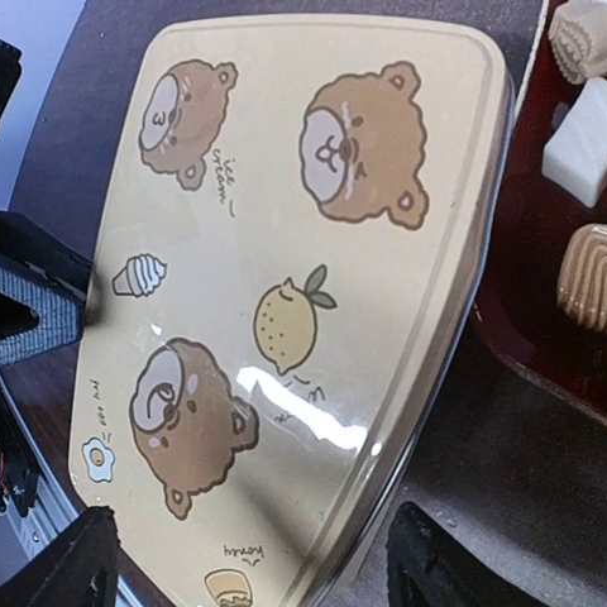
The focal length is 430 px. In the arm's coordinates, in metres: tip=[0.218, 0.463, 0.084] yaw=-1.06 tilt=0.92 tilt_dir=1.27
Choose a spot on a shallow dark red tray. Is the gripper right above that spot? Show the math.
Shallow dark red tray: at (568, 359)
Spot straight below the gripper: (282, 519)
Error right in the image ≈ 0.069 m
Error up in the image ≈ 0.037 m
Image right, in the arm's axes = (cos(yaw), sin(yaw)) = (cos(-1.06), sin(-1.06)) = (0.489, -0.872)
Image up, in the arm's axes = (-sin(yaw), cos(yaw)) = (0.872, 0.489)
Move = error right × image right + error up × image up = 0.069 × (0.489, -0.872) + 0.037 × (0.872, 0.489) = (0.066, -0.042) m
New position = tip + move = (0.218, 0.463) + (0.066, -0.042) = (0.284, 0.421) m
Length of the move = √(0.066² + (-0.042)²) = 0.078 m
Lined up (within 0.02 m)? 0.078 ≥ 0.02, so no
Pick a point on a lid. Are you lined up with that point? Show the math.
Lid: at (297, 208)
Spot straight below the gripper: (282, 519)
Error right in the image ≈ 0.014 m
Error up in the image ≈ 0.077 m
Image right, in the arm's axes = (cos(yaw), sin(yaw)) = (cos(-1.06), sin(-1.06)) = (0.489, -0.872)
Image up, in the arm's axes = (-sin(yaw), cos(yaw)) = (0.872, 0.489)
Move = error right × image right + error up × image up = 0.014 × (0.489, -0.872) + 0.077 × (0.872, 0.489) = (0.074, 0.025) m
New position = tip + move = (0.218, 0.463) + (0.074, 0.025) = (0.292, 0.488) m
Length of the move = √(0.074² + 0.025²) = 0.078 m
Lined up (within 0.02 m)? 0.078 ≥ 0.02, so no
